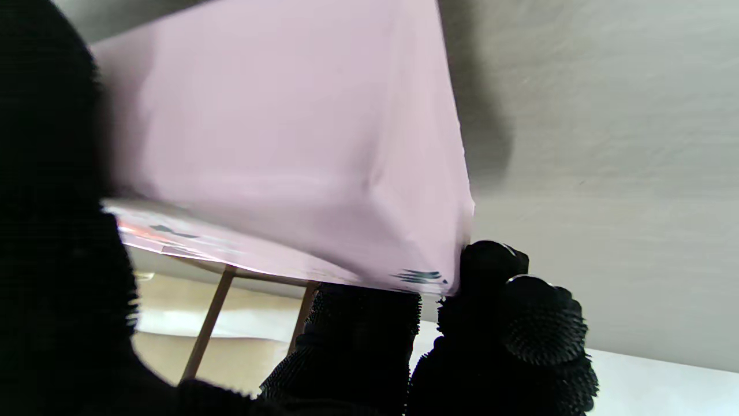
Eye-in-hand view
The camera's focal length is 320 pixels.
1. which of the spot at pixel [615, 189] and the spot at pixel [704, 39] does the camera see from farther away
the spot at pixel [615, 189]
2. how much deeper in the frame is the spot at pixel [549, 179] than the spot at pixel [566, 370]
34 mm
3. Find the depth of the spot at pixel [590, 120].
88 mm
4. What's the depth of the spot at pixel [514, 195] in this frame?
131 mm
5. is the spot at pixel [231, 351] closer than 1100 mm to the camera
yes
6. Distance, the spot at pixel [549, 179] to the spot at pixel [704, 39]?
58 mm
